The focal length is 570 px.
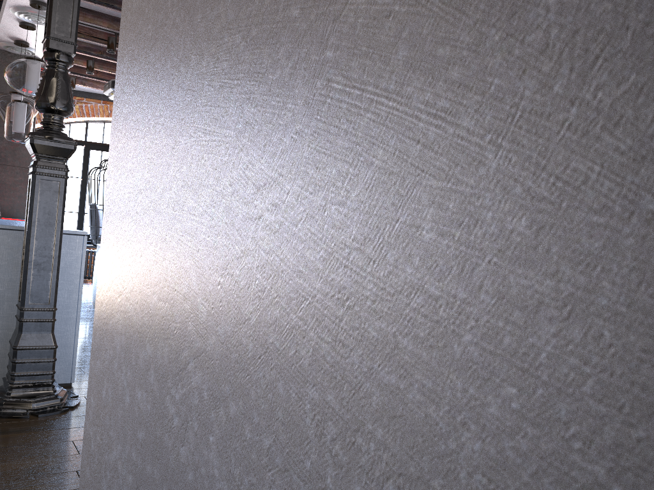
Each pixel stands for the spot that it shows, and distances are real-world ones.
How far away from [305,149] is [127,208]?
56cm

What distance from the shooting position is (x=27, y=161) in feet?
18.0

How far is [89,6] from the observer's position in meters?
4.87

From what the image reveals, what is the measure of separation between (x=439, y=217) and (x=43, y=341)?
2758 mm

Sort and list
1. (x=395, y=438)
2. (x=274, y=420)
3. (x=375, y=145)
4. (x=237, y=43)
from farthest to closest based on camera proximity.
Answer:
1. (x=237, y=43)
2. (x=274, y=420)
3. (x=375, y=145)
4. (x=395, y=438)

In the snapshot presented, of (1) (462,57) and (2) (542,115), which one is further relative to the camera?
(1) (462,57)

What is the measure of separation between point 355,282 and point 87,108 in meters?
8.77

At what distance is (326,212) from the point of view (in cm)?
45

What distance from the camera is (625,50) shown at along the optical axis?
0.84 feet

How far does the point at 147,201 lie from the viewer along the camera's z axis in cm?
85

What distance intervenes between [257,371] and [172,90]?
1.49ft

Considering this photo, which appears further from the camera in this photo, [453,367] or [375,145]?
[375,145]

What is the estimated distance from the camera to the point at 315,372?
1.46 feet

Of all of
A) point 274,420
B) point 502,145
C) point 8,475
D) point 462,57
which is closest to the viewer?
point 502,145

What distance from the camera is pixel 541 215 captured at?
286mm

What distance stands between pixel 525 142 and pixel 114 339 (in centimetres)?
83

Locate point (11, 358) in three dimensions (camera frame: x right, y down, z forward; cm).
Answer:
(-146, 51, 262)

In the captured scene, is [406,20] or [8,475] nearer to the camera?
[406,20]

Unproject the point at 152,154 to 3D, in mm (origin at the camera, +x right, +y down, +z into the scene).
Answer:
(-262, -141, 849)

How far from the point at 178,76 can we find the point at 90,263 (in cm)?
798

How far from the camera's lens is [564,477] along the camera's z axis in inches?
10.4

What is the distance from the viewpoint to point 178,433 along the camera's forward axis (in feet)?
2.23

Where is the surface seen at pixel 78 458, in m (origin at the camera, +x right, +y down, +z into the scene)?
(-0.95, 0.80, 2.16)
